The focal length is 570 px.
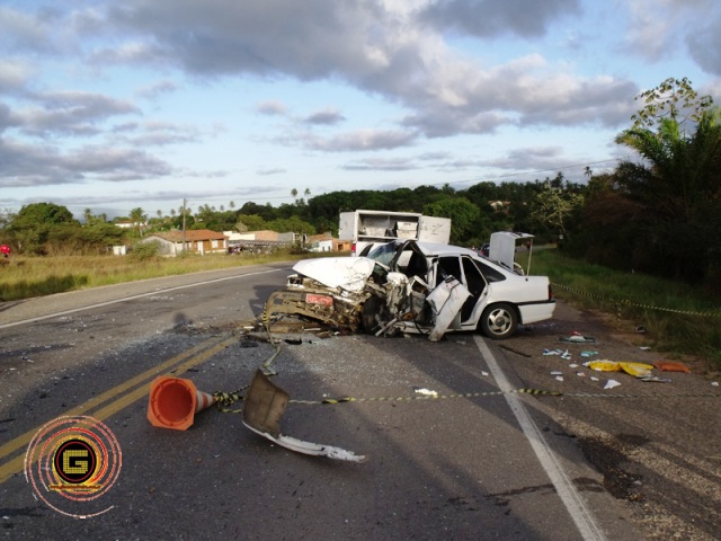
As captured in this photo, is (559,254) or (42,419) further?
(559,254)

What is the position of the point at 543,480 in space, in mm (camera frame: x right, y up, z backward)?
(1297, -1488, -4039)

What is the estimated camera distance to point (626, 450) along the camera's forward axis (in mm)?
4680

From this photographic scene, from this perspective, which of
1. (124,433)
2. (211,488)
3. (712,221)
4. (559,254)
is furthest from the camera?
(559,254)

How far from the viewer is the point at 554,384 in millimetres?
6793

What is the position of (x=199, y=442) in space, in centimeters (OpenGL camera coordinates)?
(-131, -140, -464)

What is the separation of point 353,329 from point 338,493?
5774 millimetres

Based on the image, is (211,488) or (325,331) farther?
(325,331)

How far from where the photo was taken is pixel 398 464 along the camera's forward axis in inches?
169

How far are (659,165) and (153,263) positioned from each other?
77.4 ft

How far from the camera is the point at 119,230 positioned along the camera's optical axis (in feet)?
188

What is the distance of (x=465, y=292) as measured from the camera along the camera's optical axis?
865cm

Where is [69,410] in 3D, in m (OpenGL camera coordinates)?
(-2.66, -1.28, -5.21)

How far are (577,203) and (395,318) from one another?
171 feet

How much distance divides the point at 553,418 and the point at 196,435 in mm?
3298

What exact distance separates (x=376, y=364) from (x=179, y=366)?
8.18 feet

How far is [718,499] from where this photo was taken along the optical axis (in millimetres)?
3795

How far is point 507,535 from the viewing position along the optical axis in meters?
3.28

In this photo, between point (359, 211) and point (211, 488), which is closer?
point (211, 488)

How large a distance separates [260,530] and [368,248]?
11509 millimetres

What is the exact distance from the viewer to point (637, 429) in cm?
519

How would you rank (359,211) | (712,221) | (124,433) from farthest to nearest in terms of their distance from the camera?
(359,211) → (712,221) → (124,433)

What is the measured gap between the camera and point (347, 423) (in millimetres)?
5172
